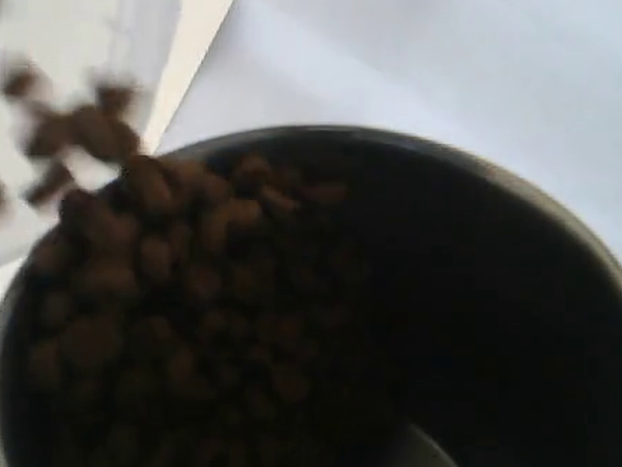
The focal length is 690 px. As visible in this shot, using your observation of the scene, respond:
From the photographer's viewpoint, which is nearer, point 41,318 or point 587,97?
point 41,318

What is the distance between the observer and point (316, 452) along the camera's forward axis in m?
0.11

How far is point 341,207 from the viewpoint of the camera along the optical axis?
124 millimetres

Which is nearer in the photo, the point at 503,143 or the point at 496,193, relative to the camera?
the point at 496,193

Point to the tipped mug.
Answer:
(450, 371)

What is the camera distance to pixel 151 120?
486 mm

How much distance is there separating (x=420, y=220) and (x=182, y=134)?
39.7 centimetres

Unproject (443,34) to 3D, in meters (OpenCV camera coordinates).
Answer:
(0.079, -0.118, 0.409)

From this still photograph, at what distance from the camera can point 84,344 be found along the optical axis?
102mm

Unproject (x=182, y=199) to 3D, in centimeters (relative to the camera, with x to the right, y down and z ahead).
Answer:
(-2.1, -0.6, 11.3)

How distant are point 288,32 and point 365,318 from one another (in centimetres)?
35.8

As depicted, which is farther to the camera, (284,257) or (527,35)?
(527,35)

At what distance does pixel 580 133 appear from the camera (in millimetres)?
381

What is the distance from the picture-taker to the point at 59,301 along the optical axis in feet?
0.34

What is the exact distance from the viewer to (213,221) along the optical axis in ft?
0.38

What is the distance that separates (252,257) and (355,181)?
0.89 inches

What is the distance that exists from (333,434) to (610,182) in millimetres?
317

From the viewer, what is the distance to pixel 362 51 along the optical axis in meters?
0.43
